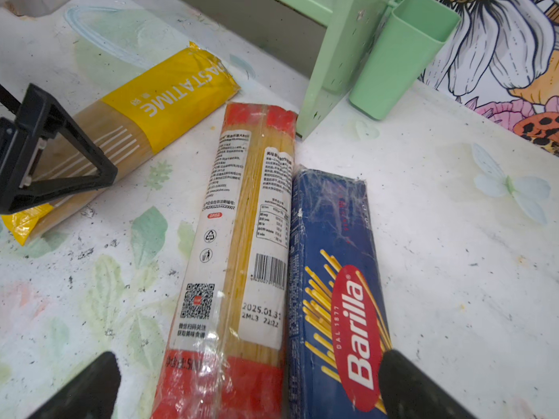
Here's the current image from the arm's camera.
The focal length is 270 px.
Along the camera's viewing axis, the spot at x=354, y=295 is 0.19 m out.
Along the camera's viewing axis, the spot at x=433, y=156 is 0.37 m out.
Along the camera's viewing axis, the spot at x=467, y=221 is 0.32 m out.
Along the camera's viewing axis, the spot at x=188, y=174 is 0.26 m out.
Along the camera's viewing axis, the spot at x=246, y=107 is 0.29 m out.
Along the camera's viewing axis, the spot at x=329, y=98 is 0.32 m out.
